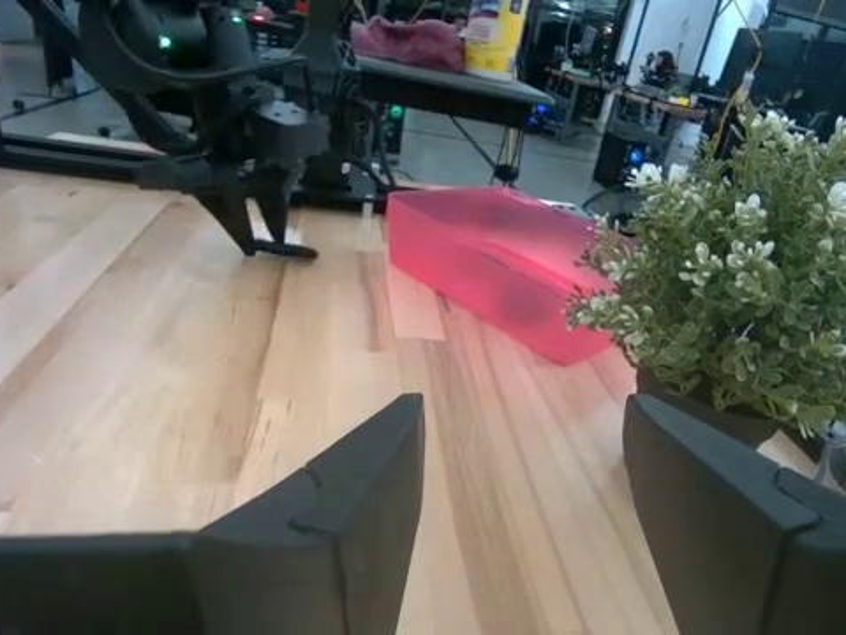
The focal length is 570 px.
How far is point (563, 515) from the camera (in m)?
0.317
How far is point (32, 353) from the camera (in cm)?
35.1
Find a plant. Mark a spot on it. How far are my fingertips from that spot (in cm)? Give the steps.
Where the fingertips would meet: pixel (531, 418), depth ~ 10.9 cm
Plant: pixel (788, 300), depth ~ 23.3 cm
Ahead = object depth - fingertip depth = 23.3 - 10.9 = 12.4 cm
Right of the fingertips ~ 11.7 cm
Down from the fingertips ~ -2.7 cm
Total distance = sqrt(ahead**2 + right**2 + down**2) = sqrt(12.4**2 + 11.7**2 + (-2.7)**2) = 17.3 cm
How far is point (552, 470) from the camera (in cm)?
34.9
